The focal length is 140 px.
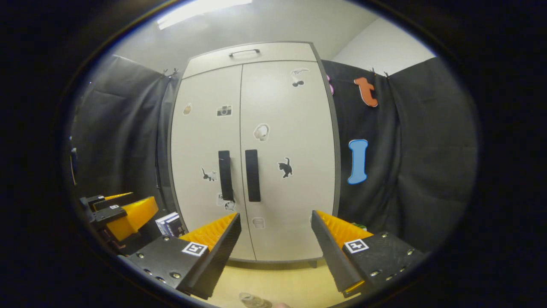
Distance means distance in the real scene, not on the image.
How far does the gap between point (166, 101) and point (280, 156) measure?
2.933ft

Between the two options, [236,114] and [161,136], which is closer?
[236,114]

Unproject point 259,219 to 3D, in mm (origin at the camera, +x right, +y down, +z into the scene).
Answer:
(-45, 210, 366)

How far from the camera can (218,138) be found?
1.185 feet

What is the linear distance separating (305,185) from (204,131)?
0.34 meters

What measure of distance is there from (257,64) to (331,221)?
1.630 feet

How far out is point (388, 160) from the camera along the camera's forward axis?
66.1cm

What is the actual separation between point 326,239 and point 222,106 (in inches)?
16.43

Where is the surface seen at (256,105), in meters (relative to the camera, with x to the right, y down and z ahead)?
(-0.050, -0.167, 0.357)

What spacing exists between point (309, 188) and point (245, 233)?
0.26 meters

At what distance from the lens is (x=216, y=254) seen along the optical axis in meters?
0.07

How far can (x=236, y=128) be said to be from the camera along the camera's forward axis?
0.36m

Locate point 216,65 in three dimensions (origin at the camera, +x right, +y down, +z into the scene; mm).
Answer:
(-209, -380, 355)

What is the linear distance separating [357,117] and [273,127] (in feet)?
2.09

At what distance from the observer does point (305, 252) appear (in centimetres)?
36.3

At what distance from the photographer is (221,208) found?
1.205 feet

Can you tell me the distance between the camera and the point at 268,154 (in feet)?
1.18

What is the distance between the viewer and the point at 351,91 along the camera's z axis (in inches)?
27.17

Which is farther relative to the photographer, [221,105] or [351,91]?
[351,91]

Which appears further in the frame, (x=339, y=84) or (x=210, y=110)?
(x=339, y=84)

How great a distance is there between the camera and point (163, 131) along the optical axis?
2.019 feet
